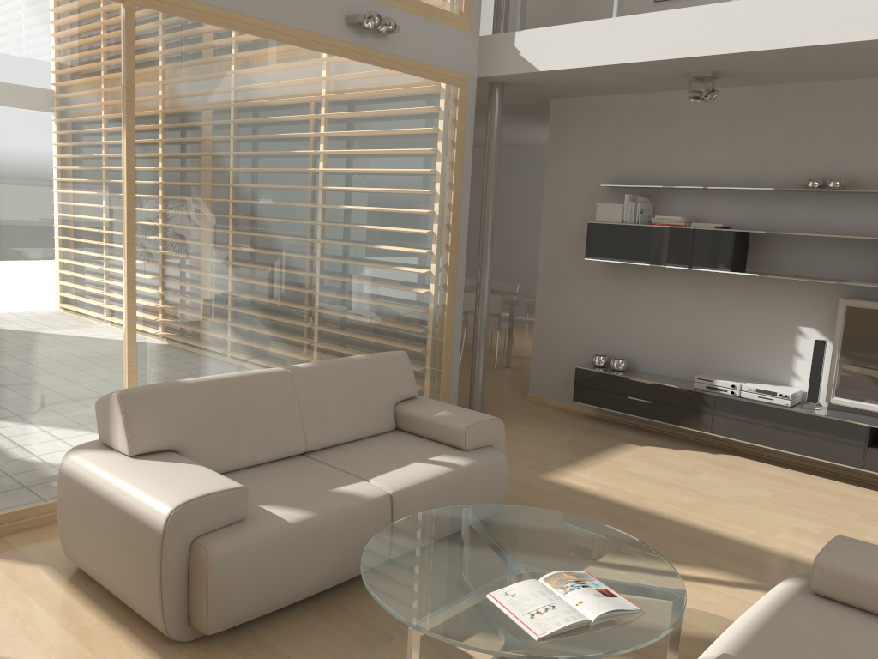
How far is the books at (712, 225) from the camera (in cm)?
565.3
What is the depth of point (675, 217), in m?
5.83
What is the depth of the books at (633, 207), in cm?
608.4
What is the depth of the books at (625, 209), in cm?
609.1
